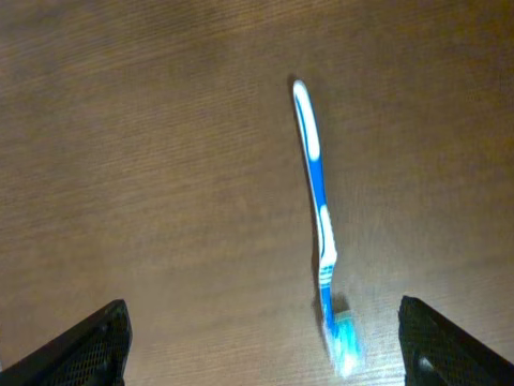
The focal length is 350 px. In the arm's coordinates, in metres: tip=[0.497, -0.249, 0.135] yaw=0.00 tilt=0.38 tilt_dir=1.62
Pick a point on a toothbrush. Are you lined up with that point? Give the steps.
Toothbrush: pixel (343, 346)
Where the gripper would land: (261, 233)
Error right in the image ~ 0.053 m
Error up in the image ~ -0.071 m
Image right, in the arm's axes = (cos(yaw), sin(yaw)) = (cos(0.00), sin(0.00)) = (1.000, 0.000)
Image up, in the arm's axes = (-sin(yaw), cos(yaw)) = (0.000, 1.000)
Move = error right * image right + error up * image up = 0.053 * (1.000, 0.000) + (-0.071) * (0.000, 1.000) = (0.053, -0.071) m
New position = tip + move = (0.497, -0.249) + (0.053, -0.071) = (0.550, -0.320) m
Distance to move = sqrt(0.053**2 + (-0.071)**2) = 0.089 m
Lined up (within 0.02 m)? 0.089 >= 0.02, so no
